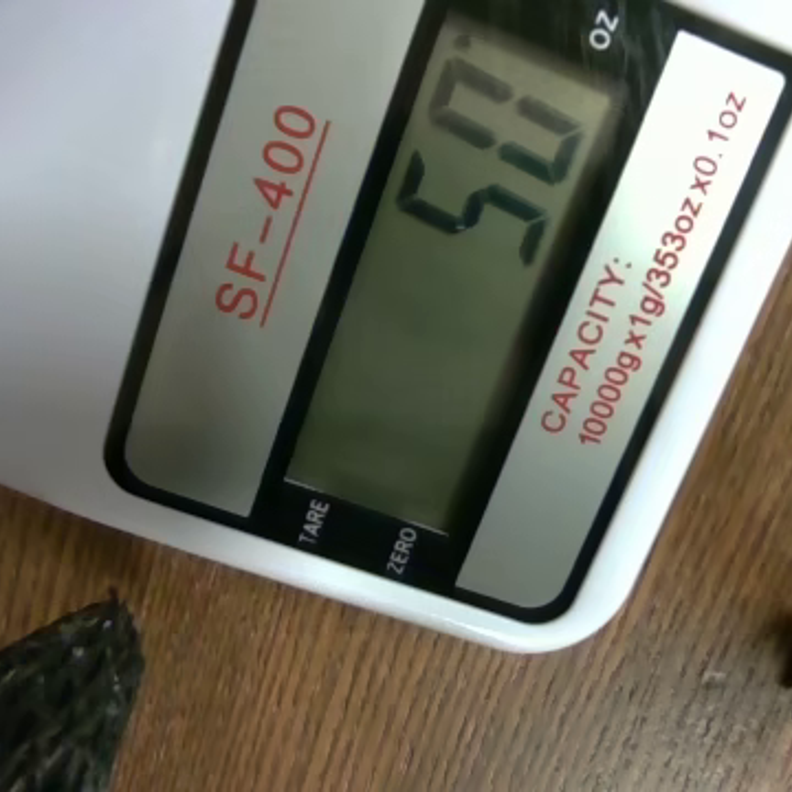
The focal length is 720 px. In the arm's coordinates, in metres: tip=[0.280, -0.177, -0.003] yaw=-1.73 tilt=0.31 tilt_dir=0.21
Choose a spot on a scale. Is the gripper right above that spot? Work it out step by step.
Scale: at (291, 273)
Going straight down, the gripper lands at: (484, 626)
Error right in the image ≈ -0.018 m
Error up in the image ≈ 0.049 m
Image right, in the arm's axes = (cos(yaw), sin(yaw)) = (cos(-1.73), sin(-1.73)) = (-0.159, -0.987)
Image up, in the arm's axes = (-sin(yaw), cos(yaw)) = (0.987, -0.159)
Move = error right × image right + error up × image up = -0.018 × (-0.159, -0.987) + 0.049 × (0.987, -0.159) = (0.051, 0.010) m
New position = tip + move = (0.280, -0.177) + (0.051, 0.010) = (0.331, -0.167) m
Length of the move = √(0.051² + 0.010²) = 0.052 m
Lined up (within 0.02 m)? 0.052 ≥ 0.02, so no
